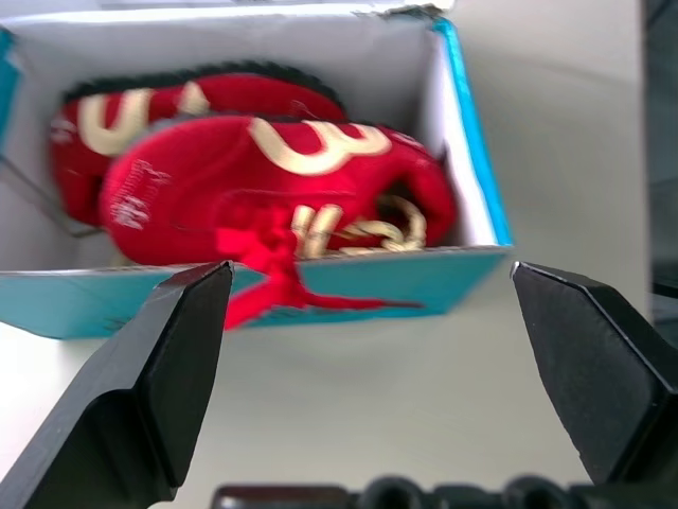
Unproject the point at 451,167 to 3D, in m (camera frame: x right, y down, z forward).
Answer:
(0.056, -0.044, 0.207)

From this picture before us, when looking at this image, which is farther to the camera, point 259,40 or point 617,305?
point 259,40

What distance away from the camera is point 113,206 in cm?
18.6

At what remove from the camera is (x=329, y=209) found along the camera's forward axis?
19.2cm

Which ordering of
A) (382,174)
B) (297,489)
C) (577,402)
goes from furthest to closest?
(382,174)
(577,402)
(297,489)

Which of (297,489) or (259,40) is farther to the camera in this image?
(259,40)

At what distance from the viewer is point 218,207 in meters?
0.192

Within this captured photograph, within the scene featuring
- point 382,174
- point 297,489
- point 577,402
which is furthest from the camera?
point 382,174

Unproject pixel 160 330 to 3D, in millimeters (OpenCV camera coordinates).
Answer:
(-28, 12, 67)

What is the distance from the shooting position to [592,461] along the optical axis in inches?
2.86

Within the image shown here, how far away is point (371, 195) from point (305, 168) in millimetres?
33

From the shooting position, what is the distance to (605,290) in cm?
7.9

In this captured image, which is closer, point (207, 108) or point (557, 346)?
point (557, 346)

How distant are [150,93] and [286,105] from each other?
7.0 centimetres

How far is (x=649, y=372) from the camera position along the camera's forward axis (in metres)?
0.062

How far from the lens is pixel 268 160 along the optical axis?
0.640 feet

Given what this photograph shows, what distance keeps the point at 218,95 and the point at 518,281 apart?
18.0 centimetres

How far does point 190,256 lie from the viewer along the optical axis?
194mm

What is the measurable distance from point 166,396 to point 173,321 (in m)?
0.012

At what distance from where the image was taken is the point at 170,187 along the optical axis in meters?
0.186

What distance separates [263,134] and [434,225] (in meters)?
0.092

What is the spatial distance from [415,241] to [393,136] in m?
0.053

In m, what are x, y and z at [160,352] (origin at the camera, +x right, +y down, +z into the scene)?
(-0.027, 0.015, 0.064)
